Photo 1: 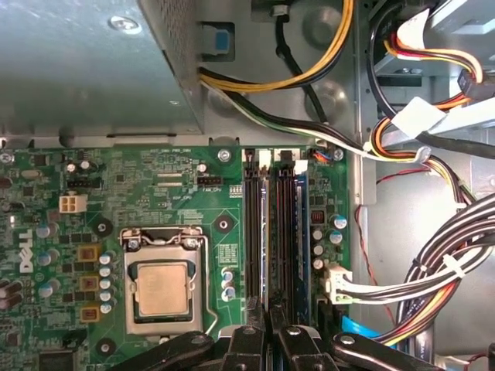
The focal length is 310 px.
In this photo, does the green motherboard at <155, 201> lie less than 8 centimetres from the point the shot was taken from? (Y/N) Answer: N
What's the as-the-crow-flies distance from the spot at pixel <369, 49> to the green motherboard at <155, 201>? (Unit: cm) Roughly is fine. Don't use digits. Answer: fourteen centimetres
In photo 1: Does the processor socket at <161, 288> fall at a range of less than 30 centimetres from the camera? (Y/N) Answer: Y
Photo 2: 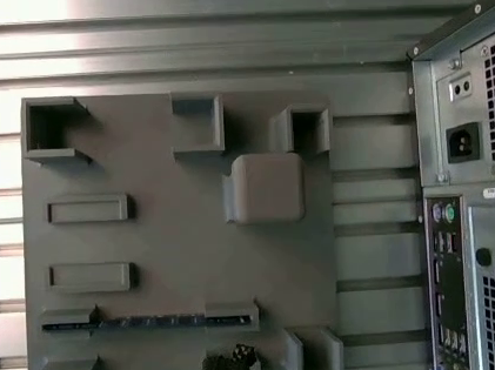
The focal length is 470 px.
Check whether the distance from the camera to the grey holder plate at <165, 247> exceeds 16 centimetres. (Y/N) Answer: Y
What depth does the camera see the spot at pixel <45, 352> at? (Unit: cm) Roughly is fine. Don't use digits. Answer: thirty-one centimetres
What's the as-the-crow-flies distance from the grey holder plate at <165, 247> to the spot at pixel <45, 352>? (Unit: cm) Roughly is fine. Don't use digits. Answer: eleven centimetres
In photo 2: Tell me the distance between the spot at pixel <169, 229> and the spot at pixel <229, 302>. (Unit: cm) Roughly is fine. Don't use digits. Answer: seven centimetres
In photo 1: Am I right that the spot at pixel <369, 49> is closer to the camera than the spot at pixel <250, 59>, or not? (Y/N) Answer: Y
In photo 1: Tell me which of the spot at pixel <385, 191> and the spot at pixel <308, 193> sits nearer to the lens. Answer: the spot at pixel <308, 193>
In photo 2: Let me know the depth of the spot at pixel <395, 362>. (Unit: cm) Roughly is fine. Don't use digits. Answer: thirty-five centimetres
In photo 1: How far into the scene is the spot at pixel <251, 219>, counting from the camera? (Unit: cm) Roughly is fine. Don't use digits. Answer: nineteen centimetres
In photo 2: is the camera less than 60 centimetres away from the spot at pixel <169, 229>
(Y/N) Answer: Y
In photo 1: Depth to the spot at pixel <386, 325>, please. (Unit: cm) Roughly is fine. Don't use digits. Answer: twenty-one centimetres
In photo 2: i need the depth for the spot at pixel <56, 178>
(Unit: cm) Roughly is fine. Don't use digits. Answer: thirty-one centimetres
